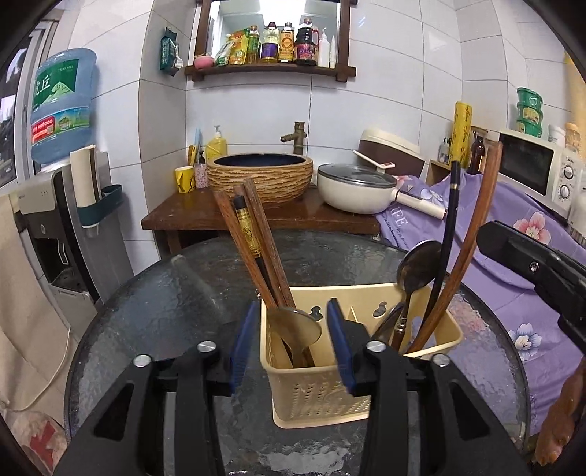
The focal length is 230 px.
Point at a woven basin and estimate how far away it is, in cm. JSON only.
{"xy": [260, 175], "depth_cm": 62.1}
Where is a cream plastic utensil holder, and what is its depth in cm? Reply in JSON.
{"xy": [321, 391], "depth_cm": 12.5}
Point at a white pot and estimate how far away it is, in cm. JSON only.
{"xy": [355, 189], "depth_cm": 64.1}
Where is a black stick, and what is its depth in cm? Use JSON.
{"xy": [449, 219], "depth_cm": 14.3}
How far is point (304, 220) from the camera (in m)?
0.65
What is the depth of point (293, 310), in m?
0.14
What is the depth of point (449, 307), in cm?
35.2
